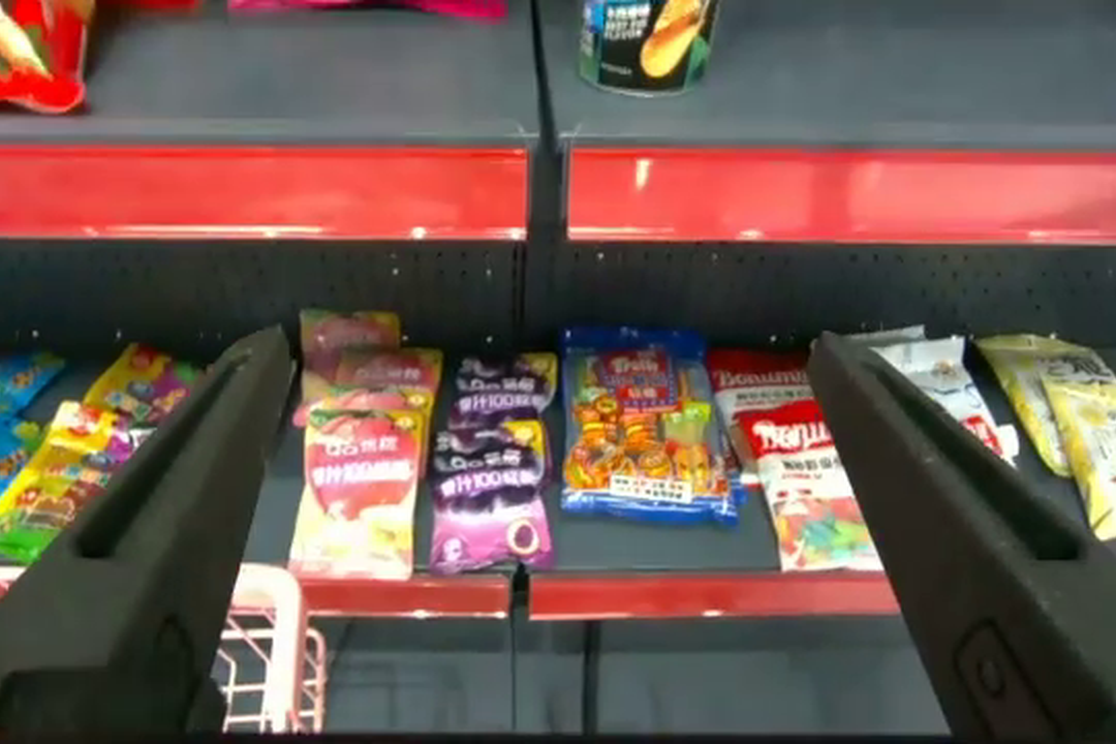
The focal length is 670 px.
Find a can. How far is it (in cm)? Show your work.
Position in the image: (643, 52)
Edges: (581, 47), (709, 47)
Apparent size = 709 - 581 = 128 px
Physical size ~ 6.1 cm
Distance = focal length * physical size / apparent size = 670 * 6.1 / 128 = 31.9 cm
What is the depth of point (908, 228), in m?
0.30
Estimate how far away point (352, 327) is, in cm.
75.5
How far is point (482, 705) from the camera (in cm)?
89.4
